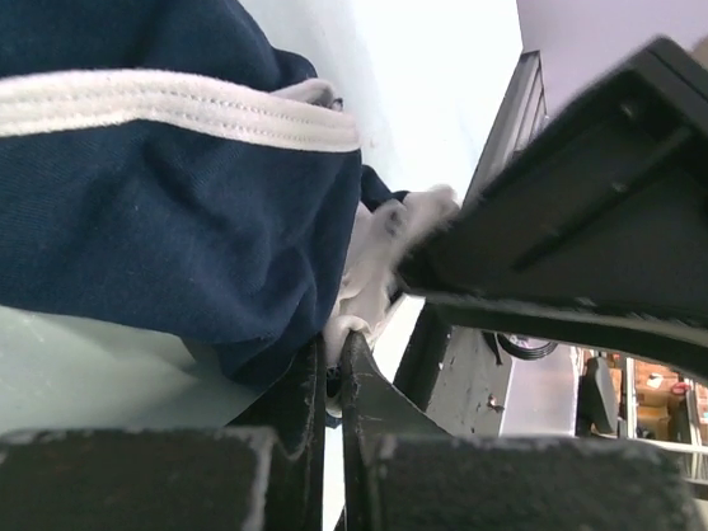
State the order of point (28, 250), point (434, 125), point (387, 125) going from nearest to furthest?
point (28, 250) < point (387, 125) < point (434, 125)

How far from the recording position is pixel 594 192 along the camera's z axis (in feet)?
0.428

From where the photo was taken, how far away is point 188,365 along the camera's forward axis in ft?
0.377

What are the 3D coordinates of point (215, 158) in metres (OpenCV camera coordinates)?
(-0.026, -0.020, 0.094)

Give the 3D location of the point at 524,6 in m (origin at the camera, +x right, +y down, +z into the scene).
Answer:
(0.188, -0.286, 0.562)

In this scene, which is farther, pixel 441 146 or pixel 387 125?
pixel 441 146

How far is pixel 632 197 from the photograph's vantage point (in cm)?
12.7

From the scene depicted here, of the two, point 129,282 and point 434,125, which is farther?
point 434,125

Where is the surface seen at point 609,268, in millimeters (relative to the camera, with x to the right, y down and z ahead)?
(64, 1, 125)

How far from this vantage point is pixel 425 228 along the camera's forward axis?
6.31 inches

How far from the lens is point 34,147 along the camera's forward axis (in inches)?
2.79

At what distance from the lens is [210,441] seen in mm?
34

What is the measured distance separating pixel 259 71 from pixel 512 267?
8.2 centimetres

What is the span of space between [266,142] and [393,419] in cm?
5.9

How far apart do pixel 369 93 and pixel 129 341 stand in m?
0.146

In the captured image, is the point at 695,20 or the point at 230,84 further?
the point at 695,20

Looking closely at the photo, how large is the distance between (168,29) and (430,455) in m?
0.093

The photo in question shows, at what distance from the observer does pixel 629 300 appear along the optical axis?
12.1cm

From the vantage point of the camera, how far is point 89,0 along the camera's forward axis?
82mm

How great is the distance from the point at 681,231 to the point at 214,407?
0.121m

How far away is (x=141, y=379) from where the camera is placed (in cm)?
10.4

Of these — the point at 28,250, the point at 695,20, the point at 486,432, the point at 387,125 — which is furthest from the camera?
the point at 695,20

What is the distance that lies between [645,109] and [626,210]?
0.96 inches
